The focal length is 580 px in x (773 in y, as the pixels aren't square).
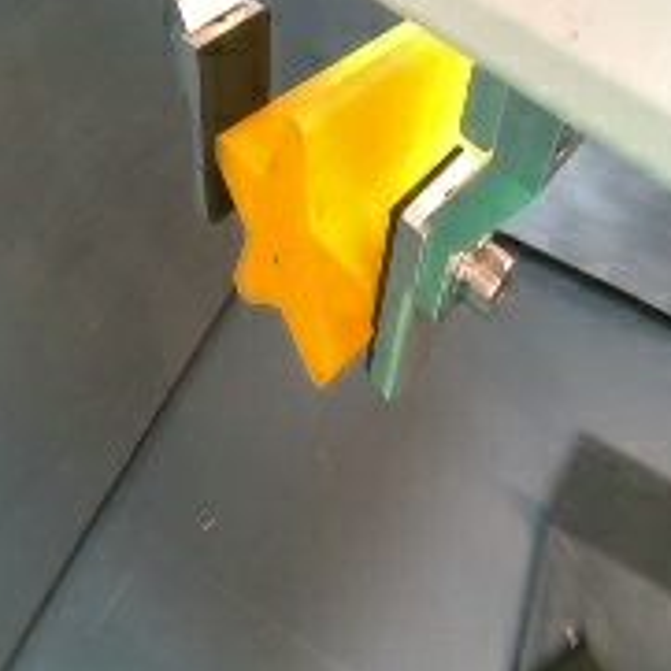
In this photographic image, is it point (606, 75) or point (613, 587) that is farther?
point (613, 587)

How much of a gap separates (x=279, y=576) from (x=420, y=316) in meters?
0.194

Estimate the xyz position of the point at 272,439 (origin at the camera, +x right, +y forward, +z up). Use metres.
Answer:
(-0.036, 0.323, -0.044)

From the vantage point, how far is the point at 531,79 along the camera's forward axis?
71mm

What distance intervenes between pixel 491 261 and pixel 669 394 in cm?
31.9

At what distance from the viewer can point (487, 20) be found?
7.2 cm

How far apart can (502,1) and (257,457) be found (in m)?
0.265

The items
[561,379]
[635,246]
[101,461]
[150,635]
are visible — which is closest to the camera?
[150,635]

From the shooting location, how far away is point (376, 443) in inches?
13.03

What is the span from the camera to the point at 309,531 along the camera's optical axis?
29.9 centimetres

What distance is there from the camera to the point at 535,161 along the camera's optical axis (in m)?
0.104

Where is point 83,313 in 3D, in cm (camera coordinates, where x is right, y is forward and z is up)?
(-12.8, 28.3, 0.9)

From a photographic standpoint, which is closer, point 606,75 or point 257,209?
point 606,75

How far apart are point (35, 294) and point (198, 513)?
0.378ft

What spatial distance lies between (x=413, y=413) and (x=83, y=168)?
0.681ft

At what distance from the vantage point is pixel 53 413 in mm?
266

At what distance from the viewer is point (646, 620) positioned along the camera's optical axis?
0.968 ft

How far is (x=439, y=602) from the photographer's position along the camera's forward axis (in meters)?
0.291

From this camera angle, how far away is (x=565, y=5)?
0.224ft

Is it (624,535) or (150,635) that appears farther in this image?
(624,535)

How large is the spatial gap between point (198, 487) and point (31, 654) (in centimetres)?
10.0

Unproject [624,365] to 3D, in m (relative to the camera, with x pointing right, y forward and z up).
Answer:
(0.180, 0.385, -0.015)

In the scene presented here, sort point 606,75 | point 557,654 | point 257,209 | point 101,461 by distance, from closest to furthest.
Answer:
1. point 606,75
2. point 257,209
3. point 557,654
4. point 101,461
